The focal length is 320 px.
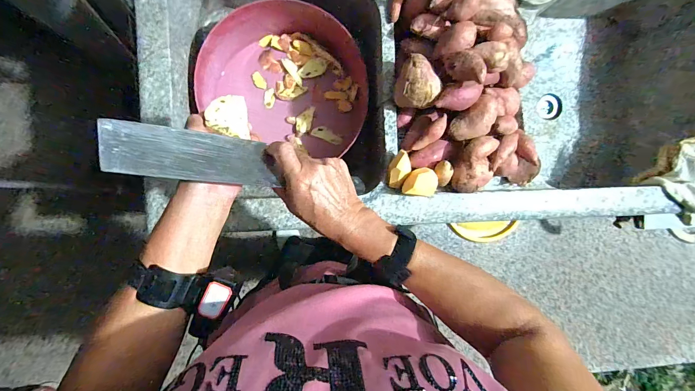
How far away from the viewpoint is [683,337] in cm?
146.4

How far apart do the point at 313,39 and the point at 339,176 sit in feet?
1.64

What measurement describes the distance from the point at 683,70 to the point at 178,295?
1.05 m

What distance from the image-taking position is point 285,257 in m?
0.59

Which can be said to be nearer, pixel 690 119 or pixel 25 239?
pixel 690 119

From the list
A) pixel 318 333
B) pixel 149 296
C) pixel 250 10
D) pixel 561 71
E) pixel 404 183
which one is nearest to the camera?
pixel 318 333

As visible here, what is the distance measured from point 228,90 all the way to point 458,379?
713 millimetres

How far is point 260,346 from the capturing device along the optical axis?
232mm

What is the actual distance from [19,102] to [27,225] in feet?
1.60

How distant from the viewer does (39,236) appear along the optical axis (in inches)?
52.41

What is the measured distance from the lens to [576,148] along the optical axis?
0.85 m

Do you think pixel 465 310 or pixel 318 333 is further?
pixel 465 310

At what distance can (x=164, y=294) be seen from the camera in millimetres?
310

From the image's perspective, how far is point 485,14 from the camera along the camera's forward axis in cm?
53.7

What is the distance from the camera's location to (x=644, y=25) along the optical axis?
742 mm

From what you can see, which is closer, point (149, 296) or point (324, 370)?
point (324, 370)

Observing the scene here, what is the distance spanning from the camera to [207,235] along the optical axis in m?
0.34

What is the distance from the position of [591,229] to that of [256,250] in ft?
5.01

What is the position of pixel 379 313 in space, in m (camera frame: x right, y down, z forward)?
(0.033, 0.125, 0.335)

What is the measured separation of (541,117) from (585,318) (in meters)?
1.12

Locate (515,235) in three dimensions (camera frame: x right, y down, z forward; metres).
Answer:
(0.744, 0.179, 1.411)

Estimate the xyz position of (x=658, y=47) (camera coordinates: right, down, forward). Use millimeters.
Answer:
(711, -339, 729)

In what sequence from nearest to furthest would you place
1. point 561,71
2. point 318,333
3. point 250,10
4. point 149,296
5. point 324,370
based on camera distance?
point 324,370 < point 318,333 < point 149,296 < point 250,10 < point 561,71
